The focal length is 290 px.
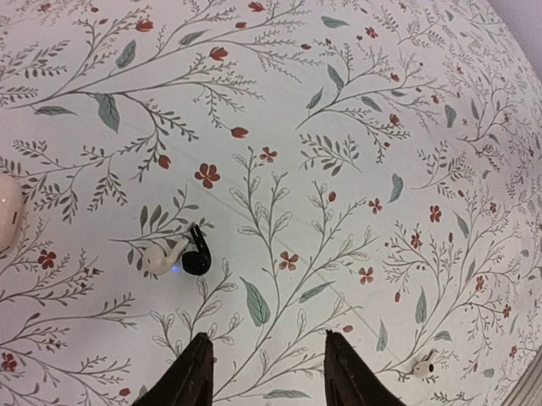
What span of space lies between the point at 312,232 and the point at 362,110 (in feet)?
0.386

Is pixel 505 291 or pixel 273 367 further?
pixel 505 291

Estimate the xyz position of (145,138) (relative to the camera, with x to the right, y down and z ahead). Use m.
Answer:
(-0.086, -0.042, 0.186)

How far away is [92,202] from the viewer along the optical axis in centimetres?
16.9

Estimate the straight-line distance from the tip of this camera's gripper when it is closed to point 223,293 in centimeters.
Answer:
8.9

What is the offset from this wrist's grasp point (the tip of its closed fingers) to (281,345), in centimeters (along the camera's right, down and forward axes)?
(0.9, 4.7, 8.4)

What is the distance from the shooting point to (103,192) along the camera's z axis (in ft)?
0.564

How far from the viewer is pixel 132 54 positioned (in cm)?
19.7

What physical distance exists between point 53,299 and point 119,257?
2.32 inches

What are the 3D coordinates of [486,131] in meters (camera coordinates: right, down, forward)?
(0.271, -0.084, 0.282)

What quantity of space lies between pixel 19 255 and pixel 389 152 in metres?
0.302

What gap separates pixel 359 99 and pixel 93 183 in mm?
223

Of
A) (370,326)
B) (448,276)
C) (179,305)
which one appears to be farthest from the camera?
(448,276)

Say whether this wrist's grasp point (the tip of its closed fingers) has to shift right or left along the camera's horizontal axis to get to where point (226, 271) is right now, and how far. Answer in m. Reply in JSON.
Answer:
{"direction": "left", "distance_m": 0.027}

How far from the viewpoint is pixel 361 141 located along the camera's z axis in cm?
22.7

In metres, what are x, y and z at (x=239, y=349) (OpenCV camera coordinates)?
(-0.019, 0.099, 0.171)

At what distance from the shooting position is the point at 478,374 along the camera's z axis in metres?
0.211

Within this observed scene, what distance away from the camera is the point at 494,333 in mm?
225

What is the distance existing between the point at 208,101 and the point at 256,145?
0.161 ft

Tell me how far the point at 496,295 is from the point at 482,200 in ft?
0.352

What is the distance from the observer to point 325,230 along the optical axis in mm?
203

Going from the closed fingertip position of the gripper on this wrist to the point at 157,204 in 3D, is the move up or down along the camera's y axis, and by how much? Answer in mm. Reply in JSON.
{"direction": "up", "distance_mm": 48}

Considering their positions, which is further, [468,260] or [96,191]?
[468,260]

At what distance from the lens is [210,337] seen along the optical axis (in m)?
0.169

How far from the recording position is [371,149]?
0.228 metres

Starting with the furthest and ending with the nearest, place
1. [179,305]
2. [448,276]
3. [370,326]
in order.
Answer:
[448,276], [370,326], [179,305]

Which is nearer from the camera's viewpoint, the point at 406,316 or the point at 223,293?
the point at 223,293
